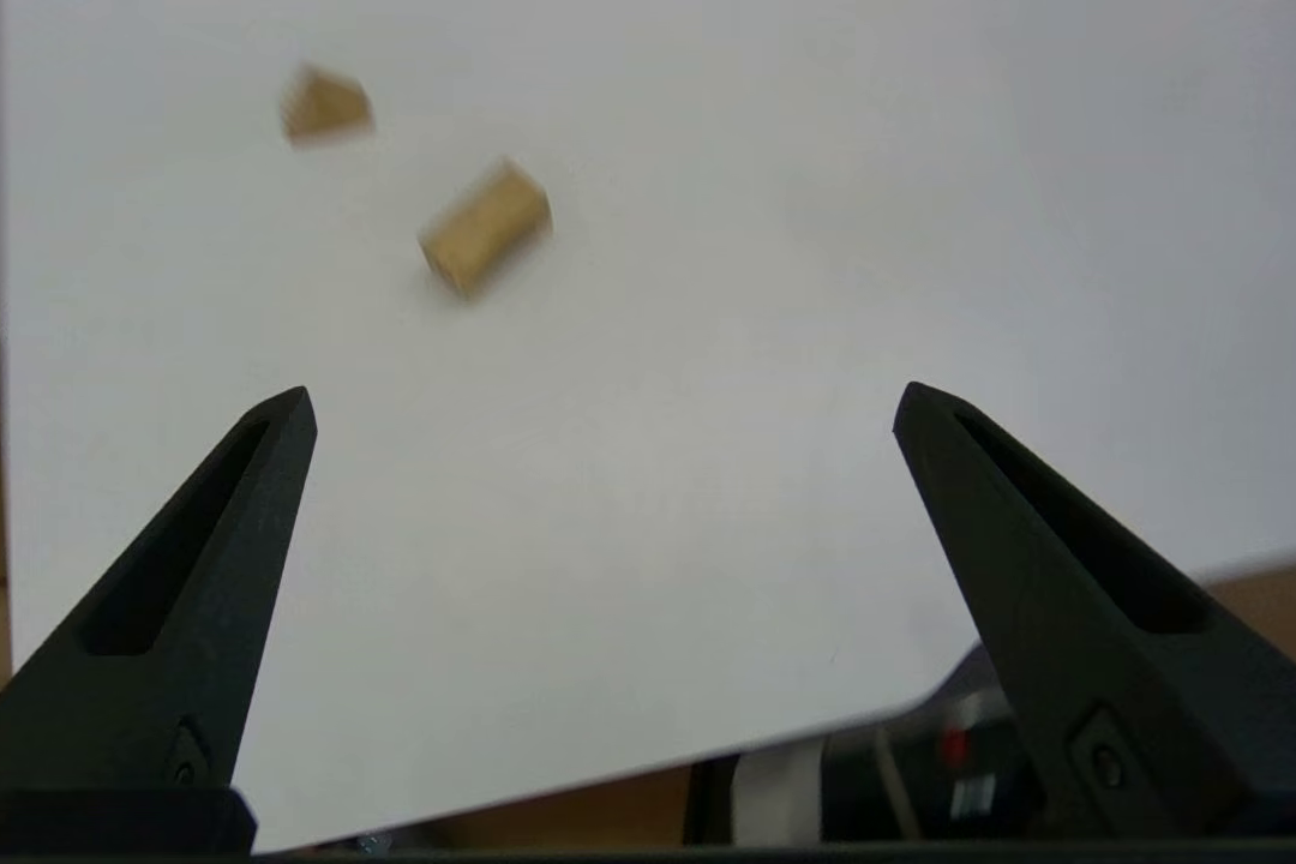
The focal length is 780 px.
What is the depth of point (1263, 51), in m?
0.41
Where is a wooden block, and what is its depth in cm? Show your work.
Pixel: (497, 217)
Edges: (439, 274), (537, 185)
Size in the image = √((537 - 439)² + (274 - 185)²) = 132 px
Physical size ≈ 6.5 cm
Depth = focal length × physical size / size in the image = 780 × 6.5 / 132 = 38.4 cm
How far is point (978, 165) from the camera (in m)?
0.40
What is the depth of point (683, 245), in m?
0.39
